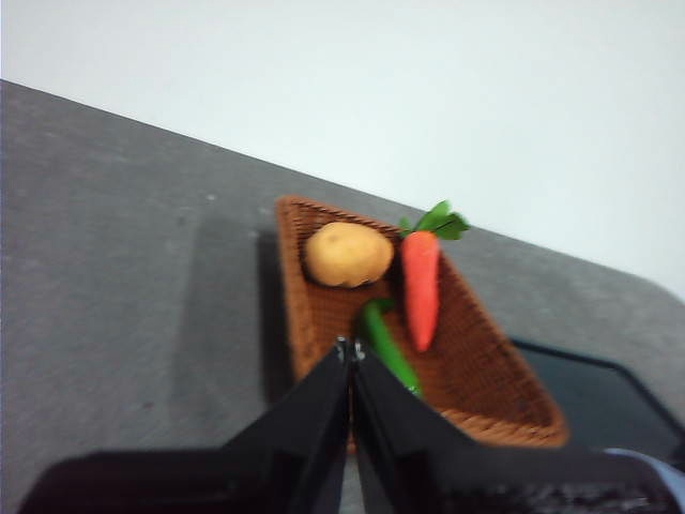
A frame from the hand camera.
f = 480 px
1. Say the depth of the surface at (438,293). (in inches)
Around 19.0 inches
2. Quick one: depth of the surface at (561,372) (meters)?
Around 0.535 meters
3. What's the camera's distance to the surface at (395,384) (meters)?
Around 0.101 meters
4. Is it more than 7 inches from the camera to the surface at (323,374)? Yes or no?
No
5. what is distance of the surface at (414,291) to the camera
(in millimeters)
Around 461 millimeters
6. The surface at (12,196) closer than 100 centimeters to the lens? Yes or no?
Yes
